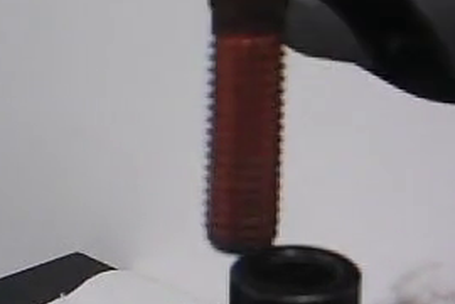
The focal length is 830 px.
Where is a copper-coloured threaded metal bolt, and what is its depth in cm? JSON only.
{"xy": [246, 61], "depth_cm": 10.1}
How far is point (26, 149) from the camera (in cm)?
90.3
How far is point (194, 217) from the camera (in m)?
0.830
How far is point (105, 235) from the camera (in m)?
0.887
